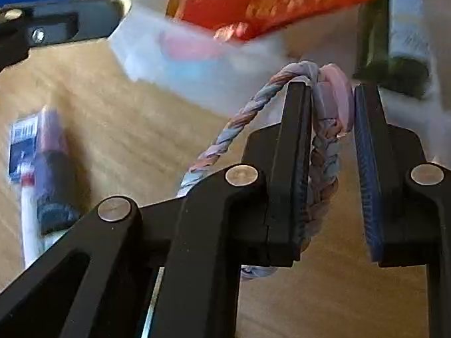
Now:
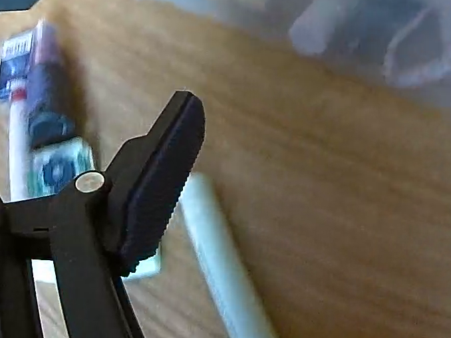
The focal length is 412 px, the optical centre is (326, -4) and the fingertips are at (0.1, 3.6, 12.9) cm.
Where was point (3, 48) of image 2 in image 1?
[13, 131]
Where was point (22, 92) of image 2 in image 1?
[30, 177]
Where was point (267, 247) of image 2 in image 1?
[258, 327]
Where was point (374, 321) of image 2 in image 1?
out of view
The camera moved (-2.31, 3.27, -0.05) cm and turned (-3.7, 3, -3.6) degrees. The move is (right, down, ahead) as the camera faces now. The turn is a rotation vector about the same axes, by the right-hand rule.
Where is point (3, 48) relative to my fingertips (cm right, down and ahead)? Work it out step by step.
In image 1: (13, 131)
Lens distortion: too large to triangulate
Depth by eye ≈ 21.2 cm
Right of the camera ≈ -21.7 cm
Down from the camera ≈ 3.5 cm
Offset = (right, down, depth) - fingertips = (-21.7, 3.5, 21.2) - (0.1, 3.6, 12.9) = (-21.8, -0.1, 8.3) cm
Between the fingers? no
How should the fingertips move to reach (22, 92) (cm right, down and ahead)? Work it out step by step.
In image 1: (30, 177)
Lens distortion: too large to triangulate
Depth by eye ≈ 17.9 cm
Right of the camera ≈ -17.0 cm
Down from the camera ≈ 5.3 cm
Offset = (right, down, depth) - fingertips = (-17.0, 5.3, 17.9) - (0.1, 3.6, 12.9) = (-17.1, 1.7, 5.0) cm
Between the fingers? no
